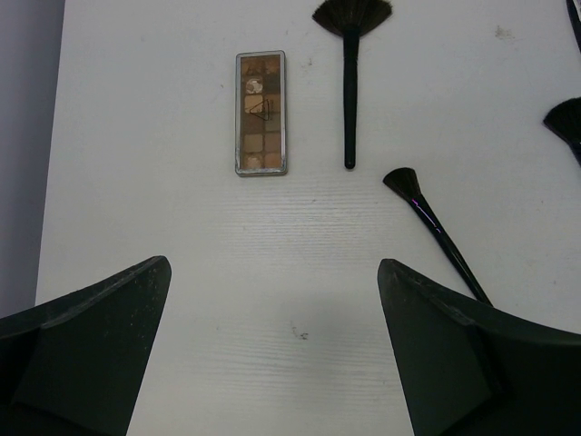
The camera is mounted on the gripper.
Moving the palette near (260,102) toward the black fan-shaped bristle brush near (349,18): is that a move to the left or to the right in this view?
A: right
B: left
A
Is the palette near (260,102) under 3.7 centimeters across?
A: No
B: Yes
A
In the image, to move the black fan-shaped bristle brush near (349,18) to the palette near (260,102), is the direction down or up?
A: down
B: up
A
